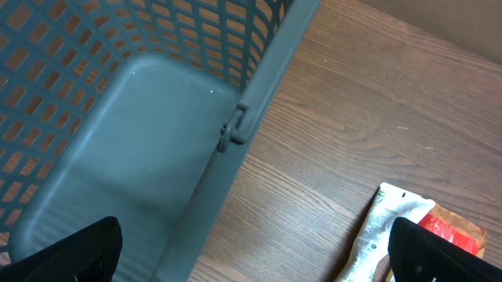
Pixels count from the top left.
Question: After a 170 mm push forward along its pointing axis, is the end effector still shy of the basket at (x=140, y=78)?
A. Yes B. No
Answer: A

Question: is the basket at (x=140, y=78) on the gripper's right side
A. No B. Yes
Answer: A

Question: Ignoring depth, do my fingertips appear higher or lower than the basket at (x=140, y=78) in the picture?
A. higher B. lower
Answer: B

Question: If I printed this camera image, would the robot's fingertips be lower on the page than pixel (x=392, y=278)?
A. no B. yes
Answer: A

